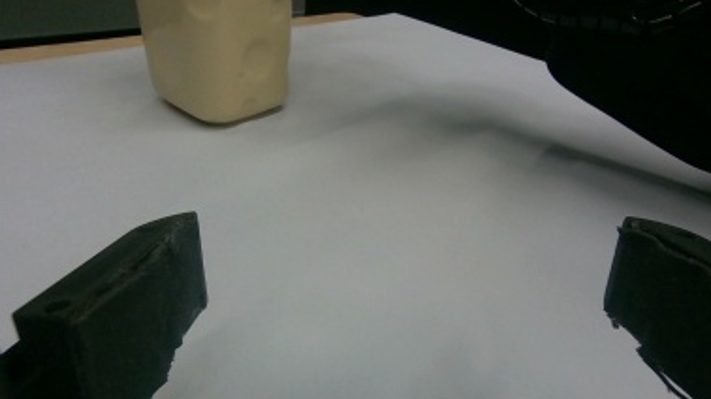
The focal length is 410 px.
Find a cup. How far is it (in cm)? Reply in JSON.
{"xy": [217, 49], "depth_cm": 25.8}
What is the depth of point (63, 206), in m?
0.210
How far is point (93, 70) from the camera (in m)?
0.346
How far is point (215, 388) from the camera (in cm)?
14.7
